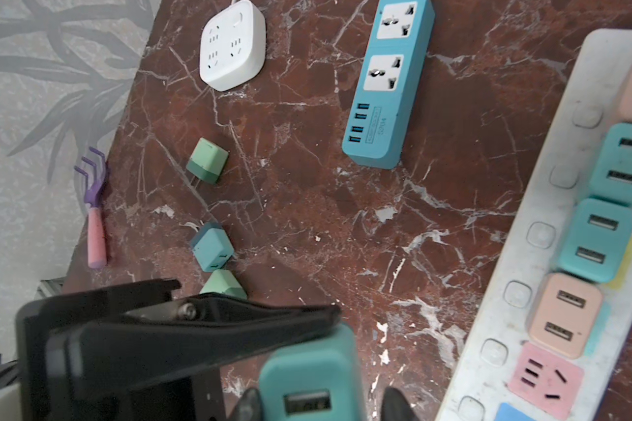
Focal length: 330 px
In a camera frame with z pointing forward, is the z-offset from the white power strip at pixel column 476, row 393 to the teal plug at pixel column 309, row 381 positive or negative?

Negative

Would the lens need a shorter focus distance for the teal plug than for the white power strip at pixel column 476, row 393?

Yes

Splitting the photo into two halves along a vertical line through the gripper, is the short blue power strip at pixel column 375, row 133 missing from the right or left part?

Left

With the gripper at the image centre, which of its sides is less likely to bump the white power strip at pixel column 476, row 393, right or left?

Left

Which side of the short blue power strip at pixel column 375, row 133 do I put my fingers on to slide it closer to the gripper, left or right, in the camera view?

Right

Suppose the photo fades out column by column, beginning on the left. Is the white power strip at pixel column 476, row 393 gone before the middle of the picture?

No

